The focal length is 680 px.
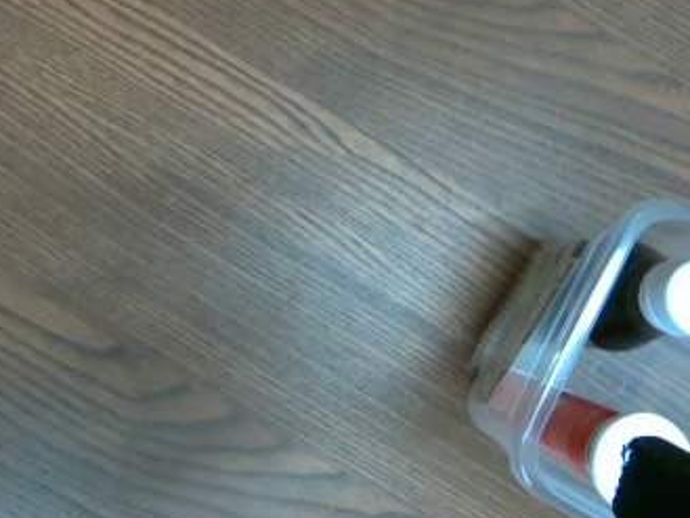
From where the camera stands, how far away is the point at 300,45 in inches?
14.21

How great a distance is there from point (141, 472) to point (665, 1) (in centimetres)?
38.8

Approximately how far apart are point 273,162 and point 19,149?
0.132 m

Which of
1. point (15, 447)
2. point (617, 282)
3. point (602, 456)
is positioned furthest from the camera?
point (15, 447)

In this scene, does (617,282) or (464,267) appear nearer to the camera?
(617,282)

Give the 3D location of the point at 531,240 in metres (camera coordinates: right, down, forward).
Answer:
(0.101, -0.011, 0.380)

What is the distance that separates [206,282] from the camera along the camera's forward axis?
1.151 feet

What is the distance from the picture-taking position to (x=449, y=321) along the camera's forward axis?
0.372 metres

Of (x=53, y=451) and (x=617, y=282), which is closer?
(x=617, y=282)

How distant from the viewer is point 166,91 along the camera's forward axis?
0.349 metres

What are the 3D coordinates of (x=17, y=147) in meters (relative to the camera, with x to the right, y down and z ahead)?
(-0.169, -0.057, 0.336)

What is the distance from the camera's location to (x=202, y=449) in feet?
1.146

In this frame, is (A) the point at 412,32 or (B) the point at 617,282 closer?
(B) the point at 617,282

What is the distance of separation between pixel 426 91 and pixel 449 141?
0.030 meters

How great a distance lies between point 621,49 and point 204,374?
0.960 feet

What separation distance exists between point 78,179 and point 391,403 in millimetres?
201

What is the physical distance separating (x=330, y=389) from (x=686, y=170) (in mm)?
234

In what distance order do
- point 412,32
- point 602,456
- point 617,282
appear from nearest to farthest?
point 602,456
point 617,282
point 412,32

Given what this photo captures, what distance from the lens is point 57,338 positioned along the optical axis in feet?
1.110

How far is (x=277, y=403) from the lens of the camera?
0.356 m

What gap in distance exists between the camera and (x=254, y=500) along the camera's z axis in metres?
0.353

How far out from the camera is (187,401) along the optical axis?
349 mm

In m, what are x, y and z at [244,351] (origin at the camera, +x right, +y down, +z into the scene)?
(-0.053, 0.048, 0.354)
